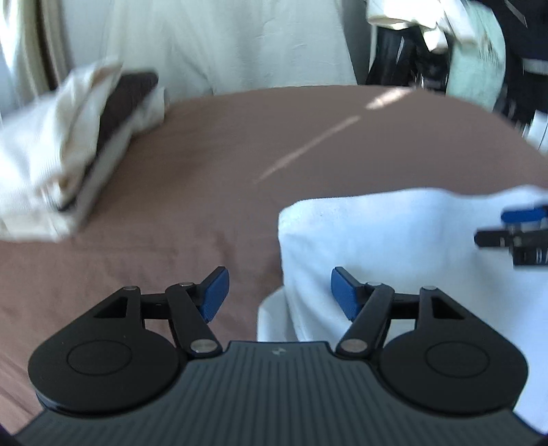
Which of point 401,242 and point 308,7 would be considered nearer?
point 401,242

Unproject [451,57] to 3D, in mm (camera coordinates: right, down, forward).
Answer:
(730, -662, 721)

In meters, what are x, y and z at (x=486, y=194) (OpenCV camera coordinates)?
(0.295, -0.030, 0.267)

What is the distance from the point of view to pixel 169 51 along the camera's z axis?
1.928 ft

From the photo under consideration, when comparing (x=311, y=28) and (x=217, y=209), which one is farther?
(x=311, y=28)

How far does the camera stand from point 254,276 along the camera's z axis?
0.649ft

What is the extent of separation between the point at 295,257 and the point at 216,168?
0.175 meters

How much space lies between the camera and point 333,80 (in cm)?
71.9

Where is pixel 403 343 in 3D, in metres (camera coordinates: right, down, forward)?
(0.035, 0.036, 0.058)

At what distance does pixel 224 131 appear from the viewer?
0.385 m

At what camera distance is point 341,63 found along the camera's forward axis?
27.29 inches

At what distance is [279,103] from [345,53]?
41.7 cm

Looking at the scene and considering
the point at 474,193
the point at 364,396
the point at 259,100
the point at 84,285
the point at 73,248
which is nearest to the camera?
the point at 364,396

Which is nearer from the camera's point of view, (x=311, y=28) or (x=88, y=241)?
(x=88, y=241)

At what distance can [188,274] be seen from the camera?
7.84 inches

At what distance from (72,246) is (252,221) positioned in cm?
21.0

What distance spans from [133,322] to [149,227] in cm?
19.4

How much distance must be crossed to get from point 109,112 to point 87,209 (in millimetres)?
128

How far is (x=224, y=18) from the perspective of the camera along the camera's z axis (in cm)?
54.4

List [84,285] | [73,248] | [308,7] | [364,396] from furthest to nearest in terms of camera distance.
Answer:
[308,7] → [73,248] → [84,285] → [364,396]

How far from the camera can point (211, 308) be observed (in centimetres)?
11.0

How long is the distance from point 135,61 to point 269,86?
44.6 cm

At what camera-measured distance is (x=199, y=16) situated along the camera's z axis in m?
0.526
